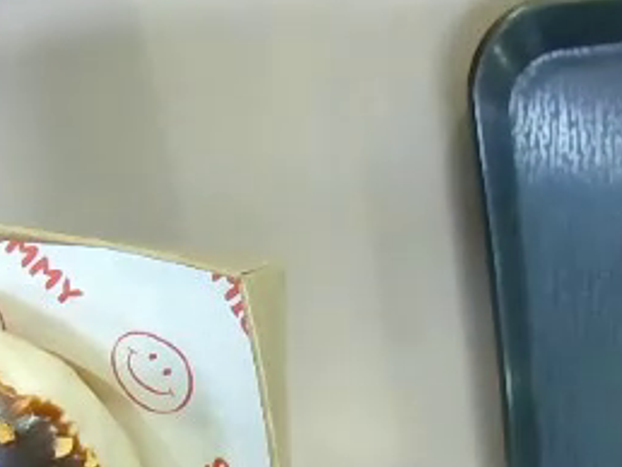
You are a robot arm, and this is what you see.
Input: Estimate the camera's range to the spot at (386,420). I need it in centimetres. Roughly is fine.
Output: 33cm
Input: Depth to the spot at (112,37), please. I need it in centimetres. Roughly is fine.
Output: 29cm
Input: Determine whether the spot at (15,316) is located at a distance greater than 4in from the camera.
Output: Yes
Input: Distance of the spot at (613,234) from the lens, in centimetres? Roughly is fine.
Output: 31cm
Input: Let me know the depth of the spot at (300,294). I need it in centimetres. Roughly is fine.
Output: 32cm
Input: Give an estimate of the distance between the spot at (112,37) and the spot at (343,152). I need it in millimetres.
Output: 90mm
